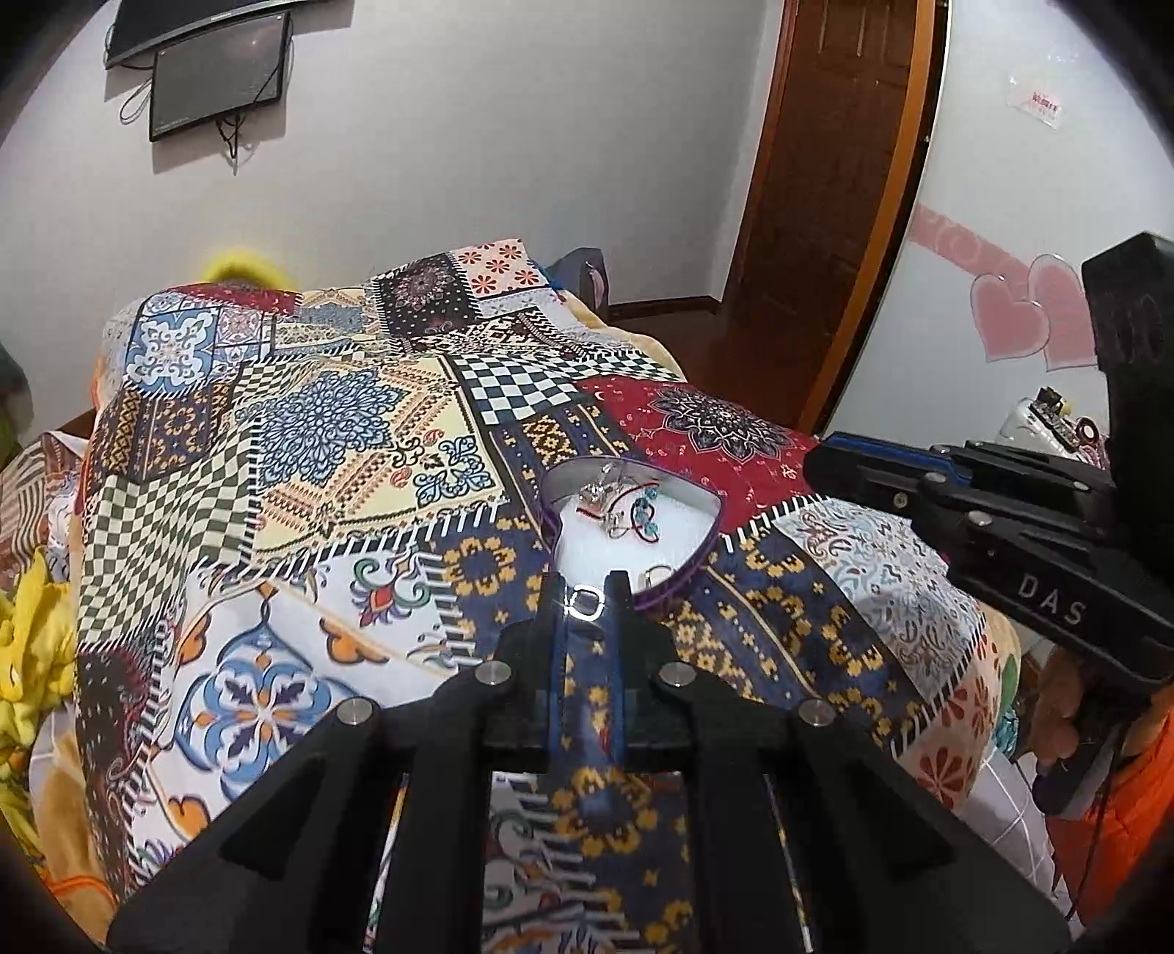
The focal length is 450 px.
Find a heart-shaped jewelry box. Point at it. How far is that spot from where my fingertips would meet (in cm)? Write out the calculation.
Where the fingertips would meet: at (587, 591), depth ≈ 13.1 cm
Heart-shaped jewelry box: at (698, 562), depth ≈ 21.2 cm
Forward = object depth - fingertip depth = 21.2 - 13.1 = 8.1 cm
Right of the fingertips ≈ 5.4 cm
Down from the fingertips ≈ 0.8 cm
Distance = √(forward² + right² + down²) = √(8.1² + 5.4² + 0.8²) = 9.8 cm
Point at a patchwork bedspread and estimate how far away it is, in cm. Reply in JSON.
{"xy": [331, 441], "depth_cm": 28.6}
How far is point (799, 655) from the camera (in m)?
0.20
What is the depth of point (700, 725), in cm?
6.4
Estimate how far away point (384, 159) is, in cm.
96.8
